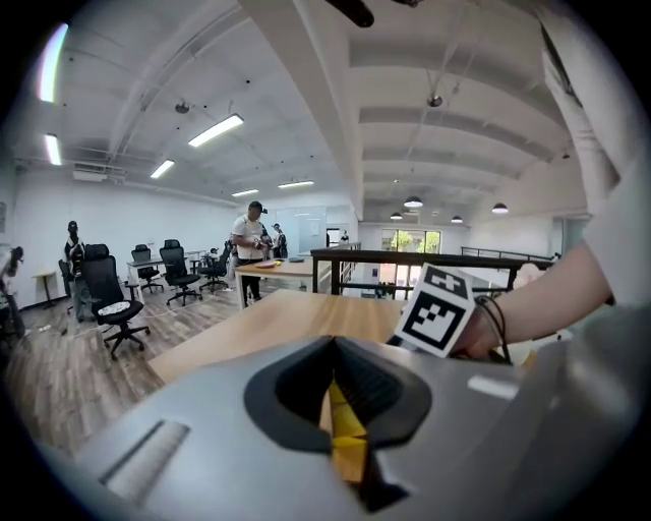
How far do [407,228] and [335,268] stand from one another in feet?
18.635

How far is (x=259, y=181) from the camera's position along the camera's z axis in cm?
541.8

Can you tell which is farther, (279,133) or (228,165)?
(228,165)

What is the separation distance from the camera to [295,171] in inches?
193.60

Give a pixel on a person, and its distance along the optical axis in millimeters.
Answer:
(246, 245), 1931 millimeters

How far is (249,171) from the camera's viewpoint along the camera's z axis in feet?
15.734

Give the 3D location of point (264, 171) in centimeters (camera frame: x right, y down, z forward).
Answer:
(-229.8, -317.9, 480.2)

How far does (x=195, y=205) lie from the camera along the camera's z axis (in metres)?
4.205

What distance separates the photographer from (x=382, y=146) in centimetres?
356.5

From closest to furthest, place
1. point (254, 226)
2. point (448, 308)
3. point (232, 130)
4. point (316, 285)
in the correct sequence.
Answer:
point (448, 308)
point (316, 285)
point (254, 226)
point (232, 130)

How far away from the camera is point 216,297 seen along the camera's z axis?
257.7cm

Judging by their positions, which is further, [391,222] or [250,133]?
[391,222]

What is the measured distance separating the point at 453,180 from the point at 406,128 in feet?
10.812

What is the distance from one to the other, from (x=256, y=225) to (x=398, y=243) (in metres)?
5.323

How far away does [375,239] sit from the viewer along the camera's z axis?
19.290ft

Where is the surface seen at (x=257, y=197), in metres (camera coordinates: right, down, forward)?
(-2.841, -2.486, 5.536)

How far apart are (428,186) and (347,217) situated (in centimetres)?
369.7

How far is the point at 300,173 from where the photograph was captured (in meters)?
5.032
